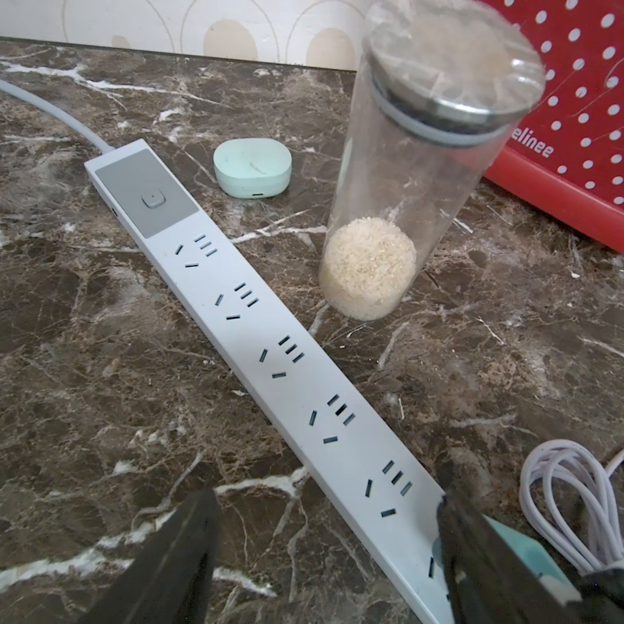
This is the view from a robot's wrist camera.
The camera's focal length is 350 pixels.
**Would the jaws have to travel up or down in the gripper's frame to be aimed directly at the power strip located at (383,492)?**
down

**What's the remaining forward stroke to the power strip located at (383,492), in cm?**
5.5

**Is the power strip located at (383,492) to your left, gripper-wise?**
nope

